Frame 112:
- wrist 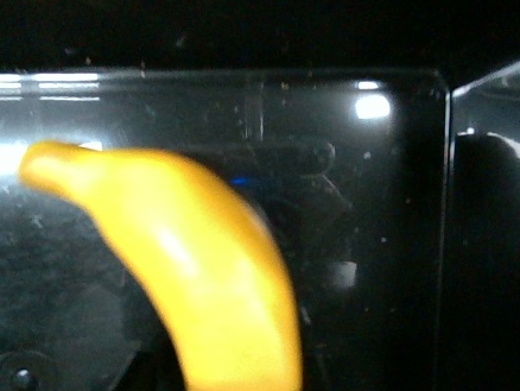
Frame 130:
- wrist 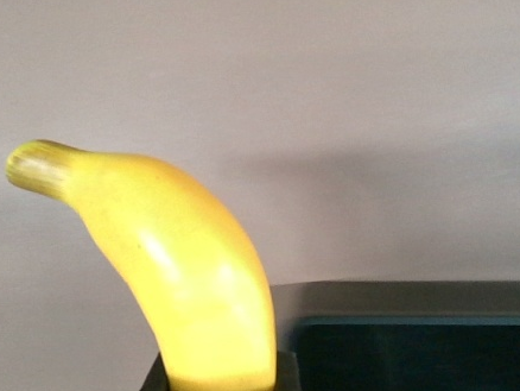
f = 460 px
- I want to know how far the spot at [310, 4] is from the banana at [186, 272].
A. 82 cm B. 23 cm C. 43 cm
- B.
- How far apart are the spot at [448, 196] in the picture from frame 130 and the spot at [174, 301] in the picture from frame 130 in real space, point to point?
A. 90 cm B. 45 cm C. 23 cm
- C.
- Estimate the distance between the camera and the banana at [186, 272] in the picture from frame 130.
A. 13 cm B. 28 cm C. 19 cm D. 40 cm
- A.
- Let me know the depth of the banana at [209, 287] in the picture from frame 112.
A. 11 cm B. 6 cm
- A.
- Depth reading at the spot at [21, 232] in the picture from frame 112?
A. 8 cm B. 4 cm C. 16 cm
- C.
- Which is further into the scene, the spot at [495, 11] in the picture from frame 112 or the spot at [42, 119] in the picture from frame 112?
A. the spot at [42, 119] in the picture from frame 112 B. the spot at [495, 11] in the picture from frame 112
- A.
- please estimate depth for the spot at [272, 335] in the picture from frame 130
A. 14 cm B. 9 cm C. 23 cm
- A.
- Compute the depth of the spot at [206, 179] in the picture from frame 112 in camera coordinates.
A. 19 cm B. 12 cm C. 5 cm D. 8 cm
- B.
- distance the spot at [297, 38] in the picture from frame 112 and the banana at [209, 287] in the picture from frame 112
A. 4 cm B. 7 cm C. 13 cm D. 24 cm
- B.
